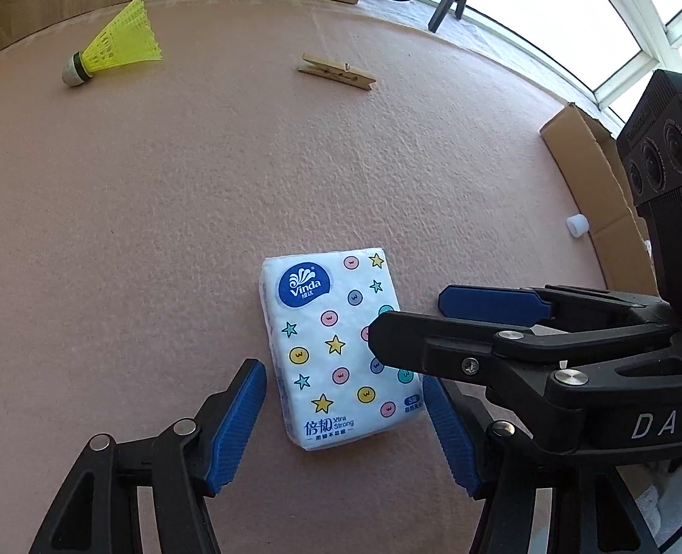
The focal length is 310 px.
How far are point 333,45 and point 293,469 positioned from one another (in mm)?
318

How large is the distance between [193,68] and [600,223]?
41.1cm

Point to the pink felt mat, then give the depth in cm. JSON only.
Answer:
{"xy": [166, 241], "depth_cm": 13.3}

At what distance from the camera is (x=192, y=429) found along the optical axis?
0.072m

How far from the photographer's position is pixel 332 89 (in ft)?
0.671

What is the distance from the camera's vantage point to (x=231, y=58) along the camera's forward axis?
7.40 inches

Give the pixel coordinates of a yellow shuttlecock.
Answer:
(115, 45)

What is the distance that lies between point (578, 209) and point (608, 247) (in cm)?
5.9

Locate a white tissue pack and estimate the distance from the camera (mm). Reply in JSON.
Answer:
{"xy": [339, 353], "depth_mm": 116}

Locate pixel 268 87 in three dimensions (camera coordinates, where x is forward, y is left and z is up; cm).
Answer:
(18.6, 5.1, 13.3)

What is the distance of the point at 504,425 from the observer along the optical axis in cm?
7.2

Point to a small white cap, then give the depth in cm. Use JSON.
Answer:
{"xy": [577, 226], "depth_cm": 24.7}

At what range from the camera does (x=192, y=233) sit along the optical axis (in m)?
0.139

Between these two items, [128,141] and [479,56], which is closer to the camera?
[128,141]

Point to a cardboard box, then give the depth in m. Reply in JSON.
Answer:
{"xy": [593, 180], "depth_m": 0.249}

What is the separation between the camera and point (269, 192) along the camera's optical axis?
160 mm

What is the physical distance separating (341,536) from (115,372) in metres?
0.129

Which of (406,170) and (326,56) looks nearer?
(406,170)

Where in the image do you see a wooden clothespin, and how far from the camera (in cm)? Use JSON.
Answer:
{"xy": [335, 72], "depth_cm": 20.3}

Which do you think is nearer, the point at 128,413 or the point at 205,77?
the point at 128,413

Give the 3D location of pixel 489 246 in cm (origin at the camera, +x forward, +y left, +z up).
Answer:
(20.0, -10.4, 2.1)

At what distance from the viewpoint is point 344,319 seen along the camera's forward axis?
120mm

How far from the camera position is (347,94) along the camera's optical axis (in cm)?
20.8
